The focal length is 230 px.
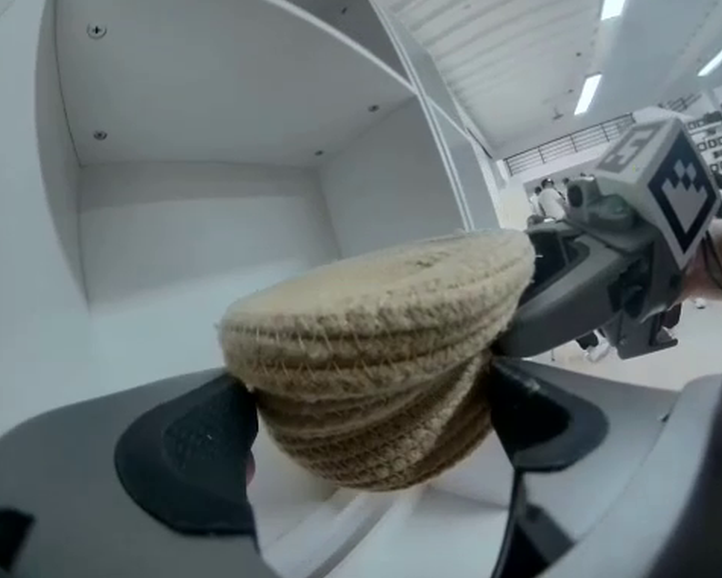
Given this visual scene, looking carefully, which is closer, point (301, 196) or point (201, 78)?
point (201, 78)

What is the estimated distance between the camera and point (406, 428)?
90 millimetres

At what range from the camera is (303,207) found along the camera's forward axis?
392mm

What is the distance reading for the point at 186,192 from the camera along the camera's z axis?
255 mm

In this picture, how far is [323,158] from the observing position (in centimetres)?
37.1

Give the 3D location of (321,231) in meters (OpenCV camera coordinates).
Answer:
(-0.075, -0.106, 0.416)

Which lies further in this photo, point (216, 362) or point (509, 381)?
point (216, 362)

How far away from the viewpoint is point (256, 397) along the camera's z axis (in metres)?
0.062

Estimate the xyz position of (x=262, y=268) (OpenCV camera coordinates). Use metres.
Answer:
(-0.149, -0.029, 0.333)

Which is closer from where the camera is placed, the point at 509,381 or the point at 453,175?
the point at 509,381

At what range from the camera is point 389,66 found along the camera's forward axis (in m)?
0.243

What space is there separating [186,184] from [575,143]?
552.7 cm

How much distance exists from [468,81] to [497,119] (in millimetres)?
1368

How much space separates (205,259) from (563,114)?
192.13 inches

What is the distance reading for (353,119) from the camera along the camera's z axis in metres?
0.279

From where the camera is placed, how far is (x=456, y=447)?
0.102 metres

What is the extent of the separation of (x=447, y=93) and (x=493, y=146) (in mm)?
4464

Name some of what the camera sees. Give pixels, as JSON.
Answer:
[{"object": "basket", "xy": [380, 349]}]
